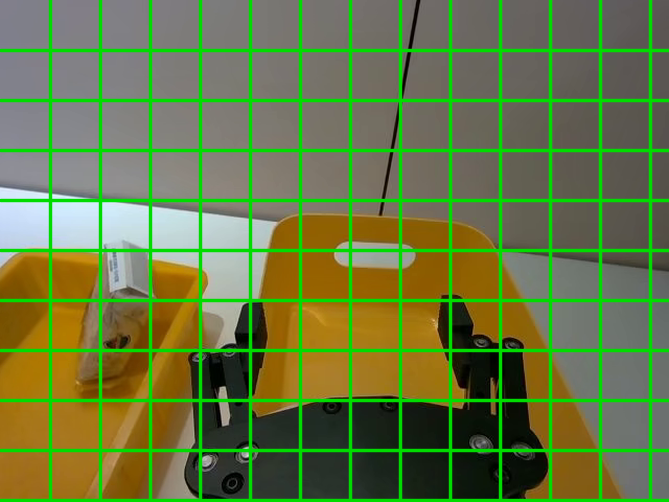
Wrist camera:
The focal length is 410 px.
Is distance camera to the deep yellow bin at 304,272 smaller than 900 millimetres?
Yes.
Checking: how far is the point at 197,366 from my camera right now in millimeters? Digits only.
146
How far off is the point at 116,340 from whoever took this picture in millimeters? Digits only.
325
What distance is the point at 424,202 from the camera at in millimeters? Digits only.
524
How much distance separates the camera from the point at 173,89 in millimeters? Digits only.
458
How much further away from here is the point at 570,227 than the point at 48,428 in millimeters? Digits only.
199
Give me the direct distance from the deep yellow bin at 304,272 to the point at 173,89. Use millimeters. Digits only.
256
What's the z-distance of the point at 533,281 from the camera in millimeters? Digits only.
517
